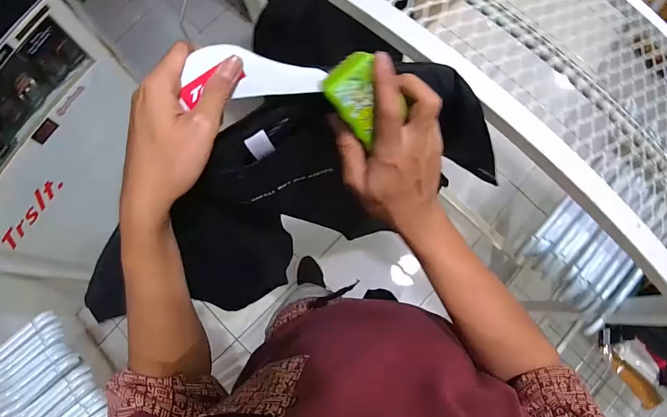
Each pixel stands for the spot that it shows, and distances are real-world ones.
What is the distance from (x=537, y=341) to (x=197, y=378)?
0.350 m

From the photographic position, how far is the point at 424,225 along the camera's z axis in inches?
14.85

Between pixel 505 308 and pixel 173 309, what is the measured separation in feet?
1.049

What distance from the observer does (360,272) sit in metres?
1.580

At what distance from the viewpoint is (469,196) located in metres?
1.561

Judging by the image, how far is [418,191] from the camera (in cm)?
36.1

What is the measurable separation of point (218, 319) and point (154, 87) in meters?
1.315

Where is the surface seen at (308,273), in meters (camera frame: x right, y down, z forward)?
(-0.094, 0.243, 1.470)

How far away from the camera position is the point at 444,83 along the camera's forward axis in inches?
15.79

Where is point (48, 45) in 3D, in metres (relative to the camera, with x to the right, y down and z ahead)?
(-0.625, -0.333, 0.644)

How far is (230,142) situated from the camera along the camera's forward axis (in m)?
0.357

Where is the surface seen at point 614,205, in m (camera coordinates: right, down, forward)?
(0.339, 0.005, 0.393)

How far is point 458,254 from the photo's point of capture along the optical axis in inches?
15.10

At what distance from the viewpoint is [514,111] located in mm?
423

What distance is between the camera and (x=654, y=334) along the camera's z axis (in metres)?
0.760

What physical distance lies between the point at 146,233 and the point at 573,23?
1.912ft
